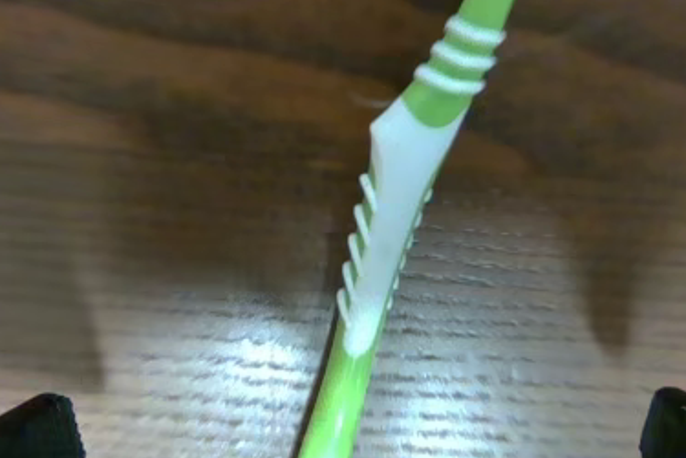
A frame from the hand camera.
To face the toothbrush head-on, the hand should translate 11 millimetres to the right and 47 millimetres up.
